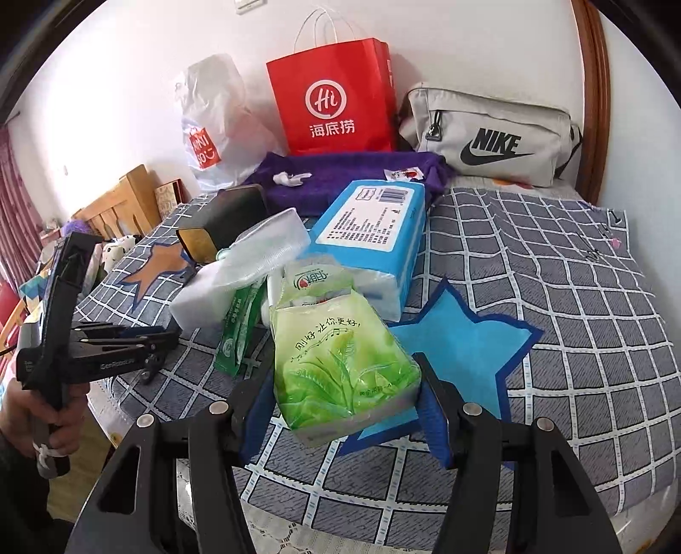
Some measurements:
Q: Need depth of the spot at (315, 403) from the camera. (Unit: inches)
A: The camera is 3.5 inches from the spot at (315, 403).
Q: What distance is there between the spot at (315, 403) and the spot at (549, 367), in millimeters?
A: It's about 175 millimeters.
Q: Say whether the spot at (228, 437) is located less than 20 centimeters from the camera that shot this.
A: Yes.
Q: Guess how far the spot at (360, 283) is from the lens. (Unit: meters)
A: Close to 0.191 meters.
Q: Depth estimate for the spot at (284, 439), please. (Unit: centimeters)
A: Its depth is about 15.1 centimeters.
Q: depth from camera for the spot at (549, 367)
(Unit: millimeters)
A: 147 millimeters, roughly.
